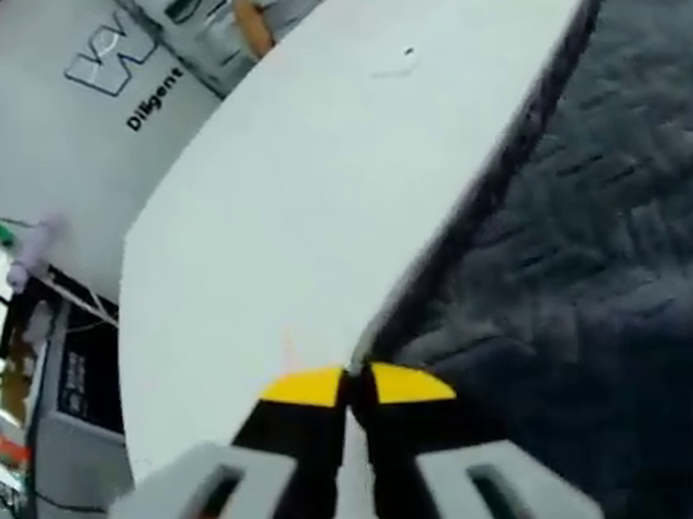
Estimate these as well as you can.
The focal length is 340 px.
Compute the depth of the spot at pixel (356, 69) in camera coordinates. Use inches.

Approximately 12.3 in.

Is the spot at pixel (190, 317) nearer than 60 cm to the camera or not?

Yes.

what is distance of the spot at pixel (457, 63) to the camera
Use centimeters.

Approximately 21.1 cm.

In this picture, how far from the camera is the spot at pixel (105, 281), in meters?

Approximately 2.268 m.

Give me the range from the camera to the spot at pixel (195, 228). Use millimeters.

Approximately 370 mm.

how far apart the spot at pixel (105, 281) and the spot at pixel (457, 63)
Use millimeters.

Approximately 2936 mm.

